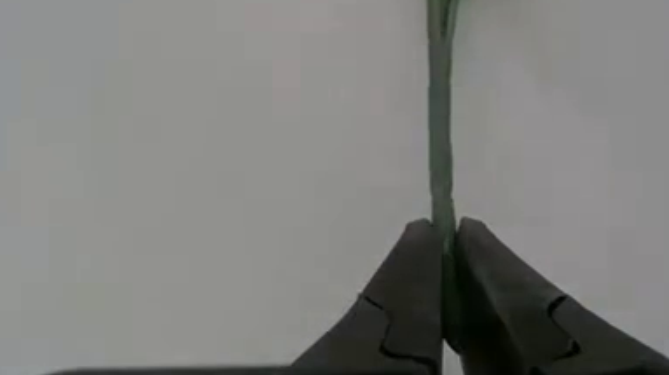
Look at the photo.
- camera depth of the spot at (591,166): 0.15 meters
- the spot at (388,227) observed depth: 0.17 meters
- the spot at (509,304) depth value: 0.07 meters
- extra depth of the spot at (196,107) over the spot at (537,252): 0.03 meters
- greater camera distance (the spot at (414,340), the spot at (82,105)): The spot at (82,105)
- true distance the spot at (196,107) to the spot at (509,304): 0.14 meters
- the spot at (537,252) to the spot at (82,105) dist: 0.15 meters
